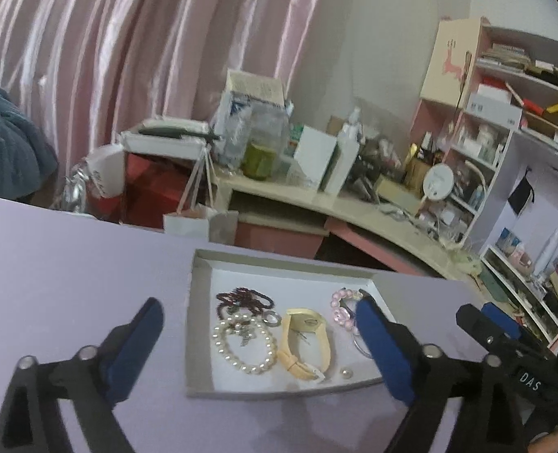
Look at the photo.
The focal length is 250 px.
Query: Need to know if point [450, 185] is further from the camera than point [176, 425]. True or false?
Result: true
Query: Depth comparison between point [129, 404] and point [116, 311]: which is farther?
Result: point [116, 311]
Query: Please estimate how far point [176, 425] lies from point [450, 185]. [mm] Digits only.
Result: 1104
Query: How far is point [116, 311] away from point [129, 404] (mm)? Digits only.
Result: 105
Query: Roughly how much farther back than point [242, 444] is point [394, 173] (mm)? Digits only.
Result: 920
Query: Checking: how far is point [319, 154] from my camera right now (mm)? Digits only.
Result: 743
